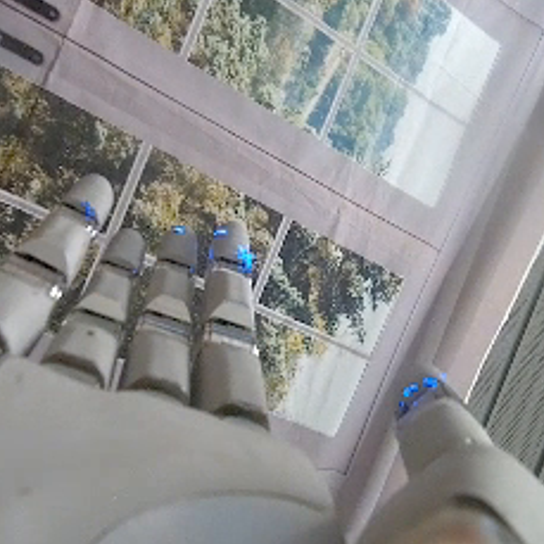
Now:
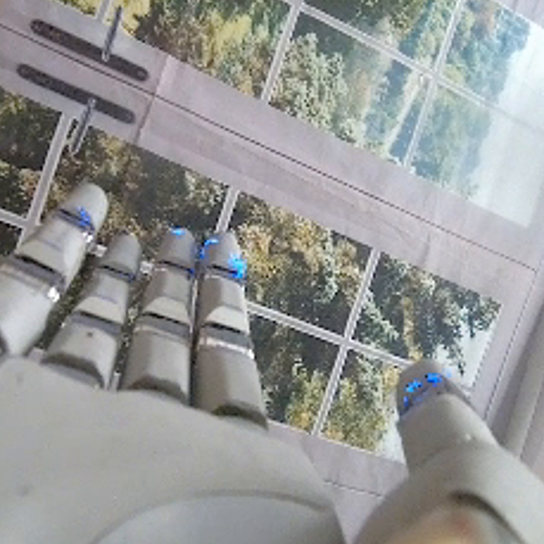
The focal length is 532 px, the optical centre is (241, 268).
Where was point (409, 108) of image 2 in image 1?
[329, 79]
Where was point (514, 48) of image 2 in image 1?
[435, 32]
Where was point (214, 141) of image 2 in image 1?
[129, 92]
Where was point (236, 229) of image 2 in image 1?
[147, 185]
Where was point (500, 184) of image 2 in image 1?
[411, 163]
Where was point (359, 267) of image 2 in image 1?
[270, 233]
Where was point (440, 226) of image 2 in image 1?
[351, 200]
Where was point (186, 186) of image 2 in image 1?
[96, 136]
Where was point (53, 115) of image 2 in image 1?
out of view
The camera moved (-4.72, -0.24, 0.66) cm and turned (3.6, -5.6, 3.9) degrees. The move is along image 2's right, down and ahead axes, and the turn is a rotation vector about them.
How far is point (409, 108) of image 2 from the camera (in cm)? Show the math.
In image 1: (329, 79)
Lens distortion: small, but non-square pixels can throw off triangulation
Depth by eye ≈ 66.5 cm
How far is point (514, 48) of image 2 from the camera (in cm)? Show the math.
In image 1: (435, 32)
Lens distortion: small, but non-square pixels can throw off triangulation
Depth by eye ≈ 69.2 cm
